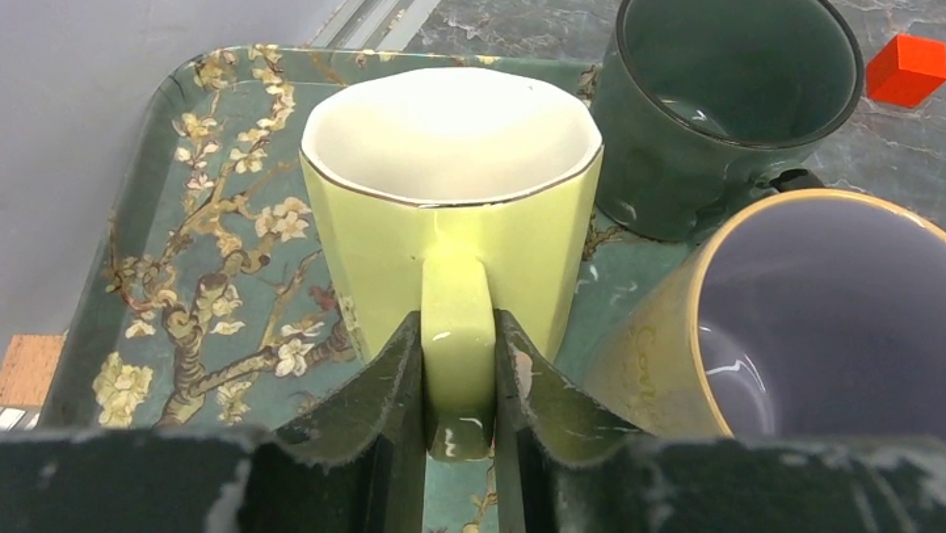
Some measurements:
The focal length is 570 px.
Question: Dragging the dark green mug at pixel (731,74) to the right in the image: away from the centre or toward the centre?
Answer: away from the centre

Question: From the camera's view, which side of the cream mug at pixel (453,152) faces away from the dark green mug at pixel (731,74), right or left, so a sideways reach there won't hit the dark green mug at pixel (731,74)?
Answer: left

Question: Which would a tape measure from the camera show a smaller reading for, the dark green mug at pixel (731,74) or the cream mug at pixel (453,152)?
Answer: the cream mug

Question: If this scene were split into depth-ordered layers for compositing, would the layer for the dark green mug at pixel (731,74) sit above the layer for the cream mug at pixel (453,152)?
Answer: no

